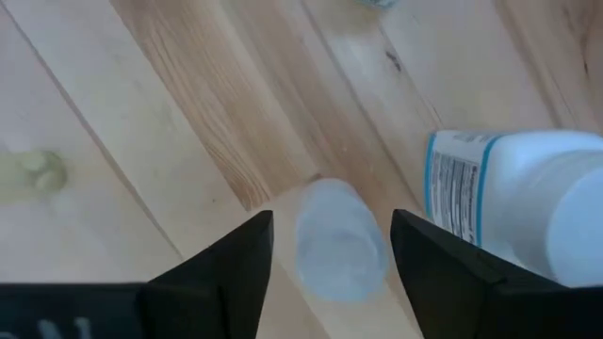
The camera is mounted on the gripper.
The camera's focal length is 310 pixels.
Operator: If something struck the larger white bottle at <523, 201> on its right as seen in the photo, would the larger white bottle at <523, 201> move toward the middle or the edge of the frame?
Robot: The middle
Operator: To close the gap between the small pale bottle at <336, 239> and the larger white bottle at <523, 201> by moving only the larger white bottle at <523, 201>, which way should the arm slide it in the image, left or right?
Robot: Left
